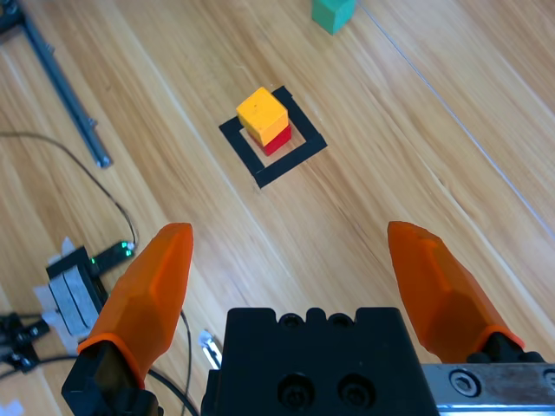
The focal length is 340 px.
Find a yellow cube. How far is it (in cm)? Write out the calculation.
Pixel: (263, 114)
Edge pixels: (248, 98), (279, 134)
Size in pixels = √((279 − 248)² + (134 − 98)²) = 48 px
True size ≈ 5.1 cm
Depth = focal length × true size ÷ size in pixels = 340 × 5.1 ÷ 48 = 36.1 cm
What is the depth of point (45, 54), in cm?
46.3
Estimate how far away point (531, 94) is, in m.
0.43
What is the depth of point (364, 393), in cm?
6.7
